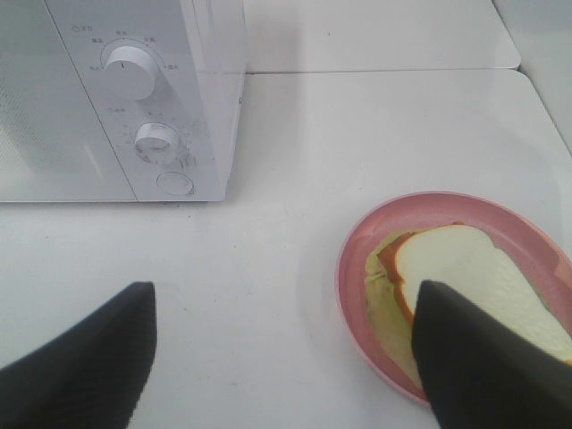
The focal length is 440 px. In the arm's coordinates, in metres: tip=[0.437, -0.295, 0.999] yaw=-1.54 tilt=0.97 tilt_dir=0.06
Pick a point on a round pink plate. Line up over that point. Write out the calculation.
Round pink plate: pixel (375, 232)
Going straight down, the gripper lands: below the picture
Error right in the picture ≈ 0.085 m
Error up in the picture ≈ 0.179 m
Picture right, in the arm's axes = (cos(yaw), sin(yaw)) = (cos(-1.54), sin(-1.54)) = (0.031, -1.000)
Picture up, in the arm's axes = (-sin(yaw), cos(yaw)) = (1.000, 0.031)
Move = error right × picture right + error up × picture up = 0.085 × (0.031, -1.000) + 0.179 × (1.000, 0.031) = (0.182, -0.079) m
New position = tip + move = (0.437, -0.295) + (0.182, -0.079) = (0.619, -0.374) m
Length of the move = √(0.182² + (-0.079)²) = 0.198 m
Lined up before the move (within 0.02 m)? 0.198 ≥ 0.02, so no
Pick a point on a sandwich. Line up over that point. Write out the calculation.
Sandwich: pixel (447, 269)
Going straight down, the gripper lands: below the picture
Error right in the picture ≈ 0.129 m
Error up in the picture ≈ 0.118 m
Picture right, in the arm's axes = (cos(yaw), sin(yaw)) = (cos(-1.54), sin(-1.54)) = (0.031, -1.000)
Picture up, in the arm's axes = (-sin(yaw), cos(yaw)) = (1.000, 0.031)
Move = error right × picture right + error up × picture up = 0.129 × (0.031, -1.000) + 0.118 × (1.000, 0.031) = (0.122, -0.125) m
New position = tip + move = (0.437, -0.295) + (0.122, -0.125) = (0.559, -0.420) m
Length of the move = √(0.122² + (-0.125)²) = 0.175 m
Lined up before the move (within 0.02 m)? 0.175 ≥ 0.02, so no
